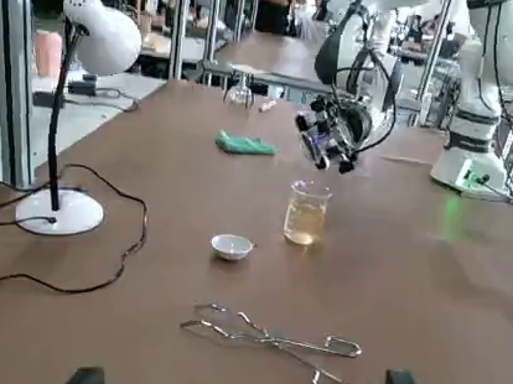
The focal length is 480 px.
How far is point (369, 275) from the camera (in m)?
0.824
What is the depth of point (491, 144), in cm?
131.0
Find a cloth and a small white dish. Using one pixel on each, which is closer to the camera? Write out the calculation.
Cloth: at (242, 145), depth ≈ 130.7 cm
Small white dish: at (231, 247), depth ≈ 78.8 cm
Compare the depths: 78.8 < 130.7
Closer to the camera: small white dish
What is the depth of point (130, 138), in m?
1.243
